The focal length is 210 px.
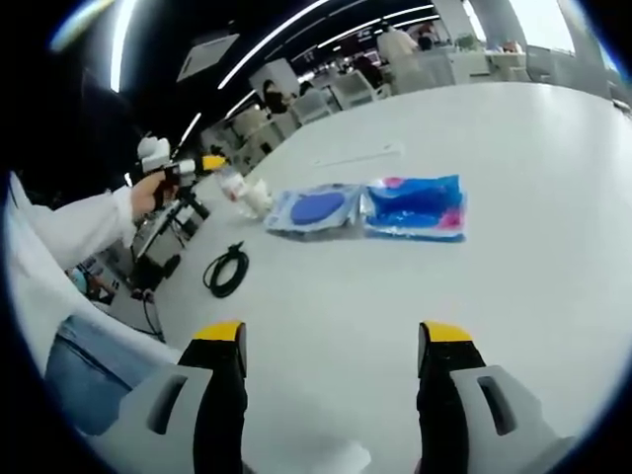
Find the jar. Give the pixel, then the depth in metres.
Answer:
(231, 183), 0.430 metres

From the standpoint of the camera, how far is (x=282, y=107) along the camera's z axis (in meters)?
3.177

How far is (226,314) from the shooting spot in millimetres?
293

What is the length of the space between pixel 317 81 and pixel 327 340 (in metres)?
3.585

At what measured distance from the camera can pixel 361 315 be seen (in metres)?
0.195

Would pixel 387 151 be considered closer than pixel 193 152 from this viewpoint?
Yes

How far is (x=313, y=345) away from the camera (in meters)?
0.195

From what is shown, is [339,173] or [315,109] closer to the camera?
[339,173]

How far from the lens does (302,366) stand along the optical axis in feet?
0.590

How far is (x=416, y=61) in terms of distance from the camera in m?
0.991

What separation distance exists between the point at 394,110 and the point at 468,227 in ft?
1.940

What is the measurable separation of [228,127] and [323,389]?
566.1 cm

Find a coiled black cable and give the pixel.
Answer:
(225, 273)

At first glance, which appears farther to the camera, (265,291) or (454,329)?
(265,291)

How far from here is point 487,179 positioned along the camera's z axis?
8.79 inches

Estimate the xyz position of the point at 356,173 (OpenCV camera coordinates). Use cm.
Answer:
(5.9, -11.6, 40.2)

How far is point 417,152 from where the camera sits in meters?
0.354

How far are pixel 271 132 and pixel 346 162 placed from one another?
4267mm

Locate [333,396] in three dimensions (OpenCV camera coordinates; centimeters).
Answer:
(0.5, 14.8, 14.5)
